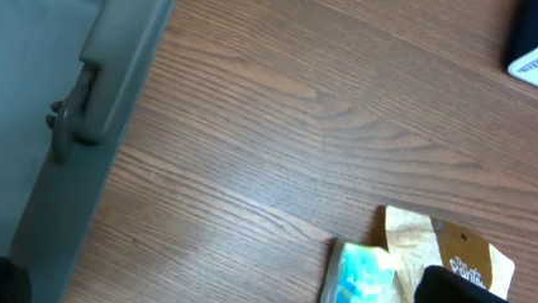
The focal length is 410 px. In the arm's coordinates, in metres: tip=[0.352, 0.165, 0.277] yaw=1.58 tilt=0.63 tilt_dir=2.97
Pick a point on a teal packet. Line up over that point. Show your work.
Teal packet: pixel (358, 294)
Going straight down, the gripper lands at: (177, 224)
Error right in the picture ≈ 0.154 m
Error up in the picture ≈ -0.056 m
Picture right, in the arm's axes = (cos(yaw), sin(yaw)) = (cos(1.58), sin(1.58)) = (-0.009, 1.000)
Picture up, in the arm's axes = (-sin(yaw), cos(yaw)) = (-1.000, -0.009)
Move = error right × picture right + error up × picture up = 0.154 × (-0.009, 1.000) + (-0.056) × (-1.000, -0.009) = (0.055, 0.155) m
Goal = tip + move = (0.352, 0.165) + (0.055, 0.155) = (0.407, 0.320) m
Length of the move = √(0.055² + 0.155²) = 0.164 m
Lined up to begin with (within 0.02 m)? 0.164 ≥ 0.02, so no
